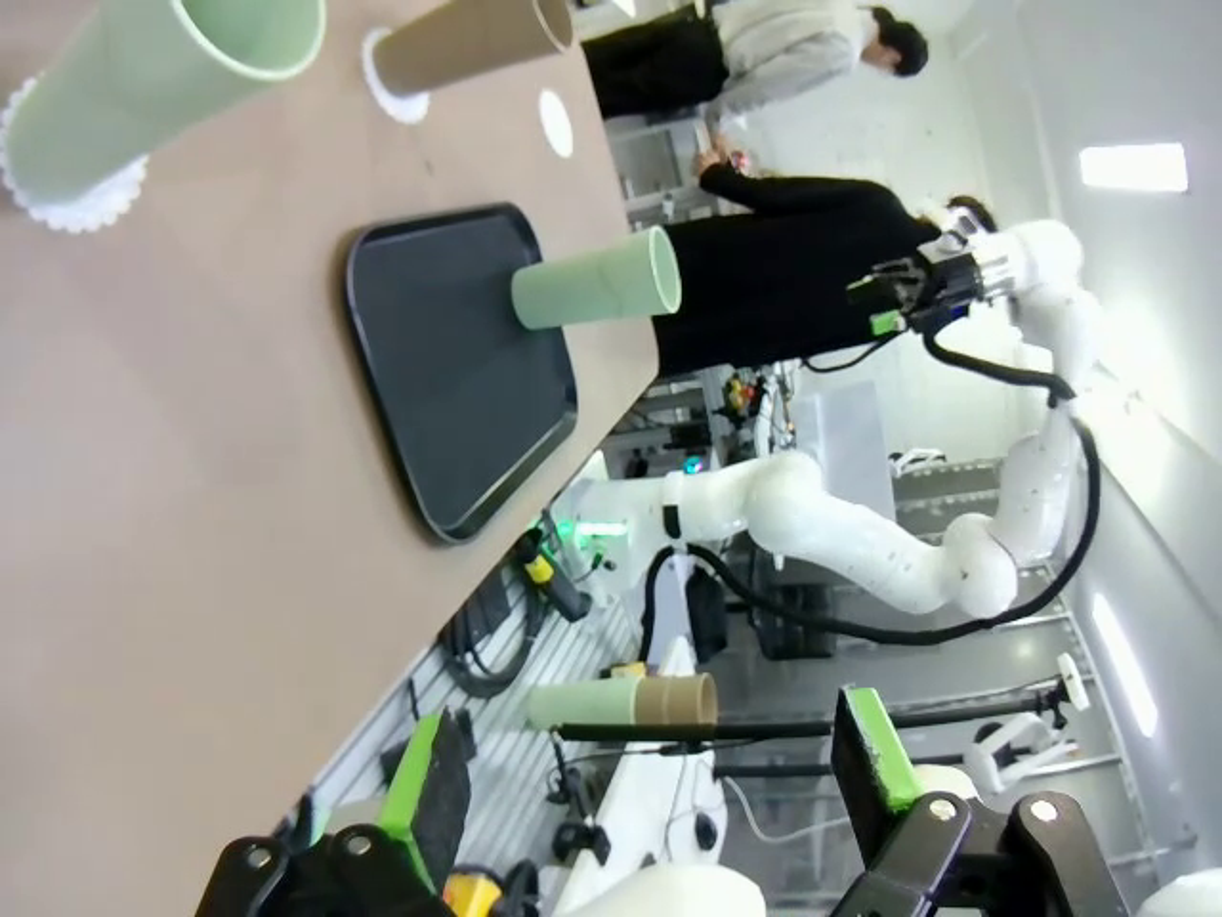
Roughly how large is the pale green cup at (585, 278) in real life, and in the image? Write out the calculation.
Actual span ≈ 16.8 cm
Edges: (513, 287), (676, 269)
Apparent span = sqrt((676 - 513)^2 + (287 - 269)^2) = 164 px
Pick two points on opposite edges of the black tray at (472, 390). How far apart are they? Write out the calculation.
Actual span ≈ 26.3 cm
Edges: (426, 218), (504, 502)
Apparent span = sqrt((504 - 426)^2 + (502 - 218)^2) = 295 px
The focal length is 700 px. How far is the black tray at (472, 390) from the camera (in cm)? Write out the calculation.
Depth = focal length * actual span / apparent span = 700 * 26.3 / 295 = 62.4 cm
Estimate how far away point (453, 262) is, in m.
0.60
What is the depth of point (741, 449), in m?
2.75
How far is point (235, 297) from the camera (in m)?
0.37
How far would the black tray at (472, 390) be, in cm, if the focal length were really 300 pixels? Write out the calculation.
Depth = focal length * actual span / apparent span = 300 * 26.3 / 295 = 26.7 cm
